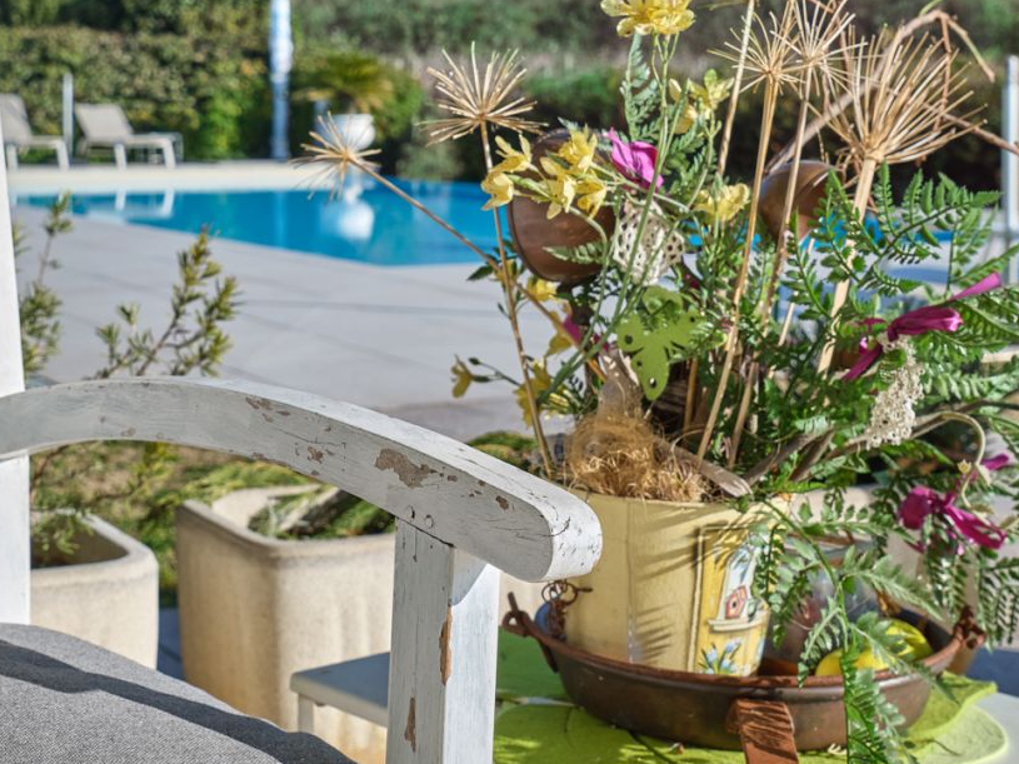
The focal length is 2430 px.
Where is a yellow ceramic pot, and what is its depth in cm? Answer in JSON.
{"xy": [672, 588], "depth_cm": 168.1}
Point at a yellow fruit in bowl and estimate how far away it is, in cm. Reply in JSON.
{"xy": [873, 660], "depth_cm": 171.7}
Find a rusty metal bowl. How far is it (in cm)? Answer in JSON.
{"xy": [720, 693], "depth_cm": 167.8}
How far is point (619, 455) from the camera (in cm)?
169.8
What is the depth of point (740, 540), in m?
1.675
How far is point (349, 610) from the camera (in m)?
2.486
